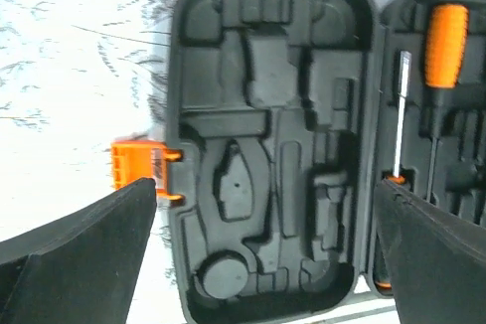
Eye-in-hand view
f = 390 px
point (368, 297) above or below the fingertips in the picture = below
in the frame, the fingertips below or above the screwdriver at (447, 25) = below
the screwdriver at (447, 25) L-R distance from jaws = right 0.137 meters
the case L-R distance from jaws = right 0.011 meters
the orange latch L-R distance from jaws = left 0.088 meters
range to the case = 0.285 meters
